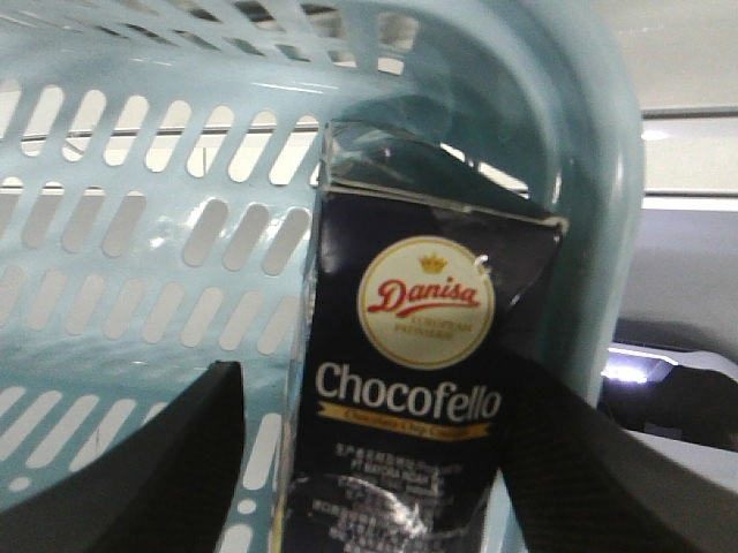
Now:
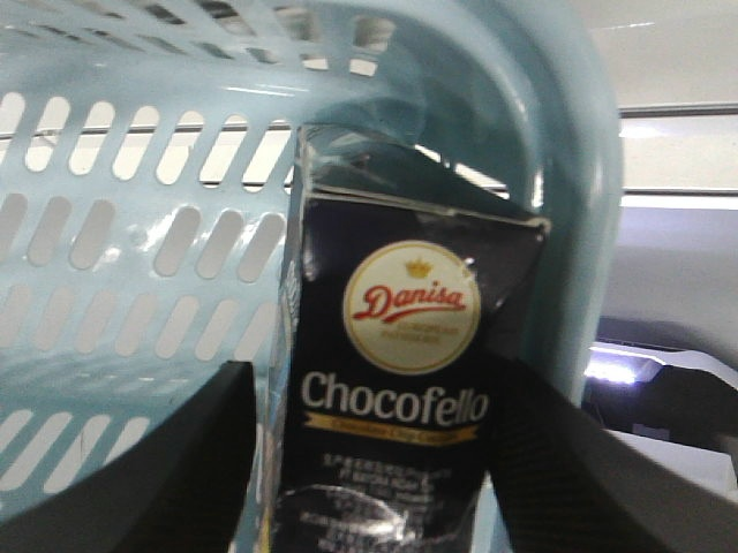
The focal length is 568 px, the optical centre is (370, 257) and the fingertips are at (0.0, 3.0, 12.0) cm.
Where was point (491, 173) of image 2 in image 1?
[514, 173]
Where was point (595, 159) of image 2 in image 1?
[616, 160]
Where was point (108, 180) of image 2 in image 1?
[141, 171]
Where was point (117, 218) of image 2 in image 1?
[147, 209]
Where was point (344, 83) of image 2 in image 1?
[372, 81]
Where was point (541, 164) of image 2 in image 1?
[561, 164]
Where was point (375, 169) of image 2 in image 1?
[395, 165]
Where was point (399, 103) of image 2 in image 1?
[427, 101]
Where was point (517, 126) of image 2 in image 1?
[538, 126]
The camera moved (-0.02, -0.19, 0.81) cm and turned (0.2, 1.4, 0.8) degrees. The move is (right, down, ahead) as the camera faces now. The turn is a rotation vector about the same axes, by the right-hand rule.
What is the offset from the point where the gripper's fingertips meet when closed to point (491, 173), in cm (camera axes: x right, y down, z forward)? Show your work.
Same point in image 1: (514, 173)
Lens distortion: small
With the camera's turn undone = (514, 173) rotated by (-0.2, -1.4, -0.8) degrees = (498, 174)
Disparity in x = 498 - 491 = 7 px, too small to triangulate
Estimated depth ≈ 14.1 cm
Right of the camera = (x - centre x) · depth / focal length = (491 - 370) · 14.1 / 568 = 3.0 cm
Down from the camera = (y - centre y) · depth / focal length = (173 - 257) · 14.1 / 568 = -2.1 cm
From the fingertips = (right, down, depth) - fingertips = (3.0, -2.1, 14.1) - (0.0, 3.0, 12.0) = (3.0, -5.1, 2.1) cm
Between the fingers? no
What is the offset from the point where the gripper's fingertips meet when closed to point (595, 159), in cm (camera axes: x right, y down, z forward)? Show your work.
Same point in image 1: (616, 160)
Lens distortion: small
With the camera's turn undone = (616, 160) rotated by (-0.2, -1.4, -0.8) degrees = (598, 160)
Disparity in x = 598 - 595 = 3 px, too small to triangulate
Estimated depth ≈ 10.4 cm
Right of the camera = (x - centre x) · depth / focal length = (595 - 370) · 10.4 / 568 = 4.1 cm
Down from the camera = (y - centre y) · depth / focal length = (159 - 257) · 10.4 / 568 = -1.8 cm
From the fingertips = (right, down, depth) - fingertips = (4.1, -1.8, 10.4) - (0.0, 3.0, 12.0) = (4.1, -4.8, -1.6) cm
Between the fingers? no
